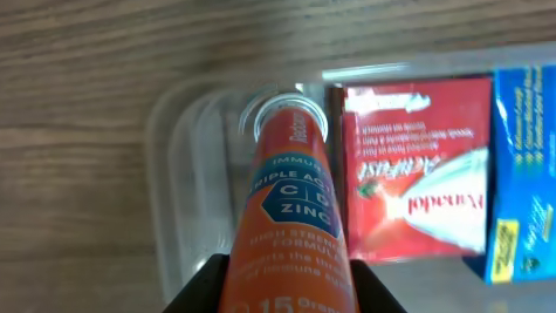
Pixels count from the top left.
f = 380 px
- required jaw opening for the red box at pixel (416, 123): 7.0 centimeters
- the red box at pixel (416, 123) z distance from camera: 17.6 centimeters
